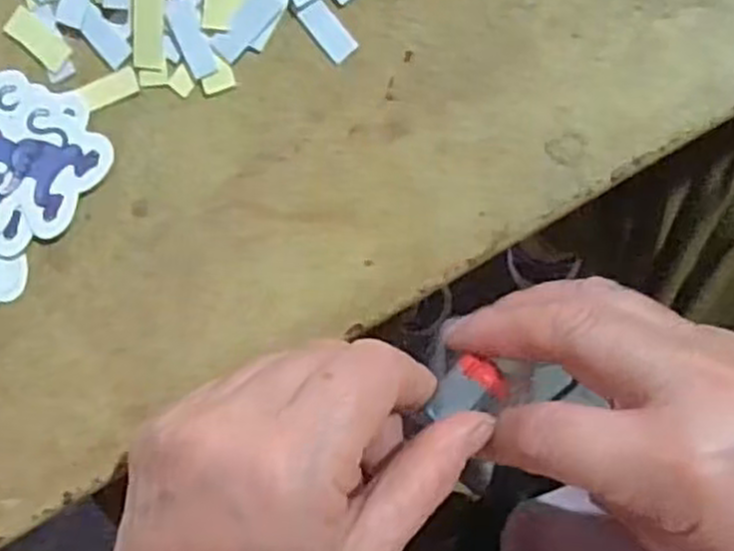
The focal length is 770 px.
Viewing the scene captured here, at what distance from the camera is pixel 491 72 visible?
0.264m

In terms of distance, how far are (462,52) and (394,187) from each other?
51 mm

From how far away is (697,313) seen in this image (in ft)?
1.272

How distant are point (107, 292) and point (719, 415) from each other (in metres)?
0.213

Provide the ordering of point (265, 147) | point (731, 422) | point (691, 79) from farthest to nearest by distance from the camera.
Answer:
point (265, 147) → point (691, 79) → point (731, 422)

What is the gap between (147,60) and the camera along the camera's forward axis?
0.934 ft

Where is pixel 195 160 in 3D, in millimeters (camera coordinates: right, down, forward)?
(-62, -42, 285)

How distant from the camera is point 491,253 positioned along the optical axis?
0.264 m

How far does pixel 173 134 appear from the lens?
0.938 ft

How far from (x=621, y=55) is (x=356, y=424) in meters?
0.150

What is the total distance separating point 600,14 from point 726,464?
150 mm

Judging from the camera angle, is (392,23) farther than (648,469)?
Yes

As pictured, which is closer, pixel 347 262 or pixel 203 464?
pixel 203 464

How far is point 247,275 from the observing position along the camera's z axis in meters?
0.282

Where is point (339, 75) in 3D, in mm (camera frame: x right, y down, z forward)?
(-9, -70, 273)

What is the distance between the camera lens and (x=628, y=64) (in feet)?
0.836

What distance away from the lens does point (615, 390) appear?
0.219m

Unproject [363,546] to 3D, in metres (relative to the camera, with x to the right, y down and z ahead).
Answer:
(-0.001, 0.078, 0.222)

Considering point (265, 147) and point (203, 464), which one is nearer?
point (203, 464)

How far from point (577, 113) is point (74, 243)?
7.42 inches

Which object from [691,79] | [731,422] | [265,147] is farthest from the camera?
[265,147]

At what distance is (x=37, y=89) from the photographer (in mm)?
294

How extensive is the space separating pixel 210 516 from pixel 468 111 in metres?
0.155
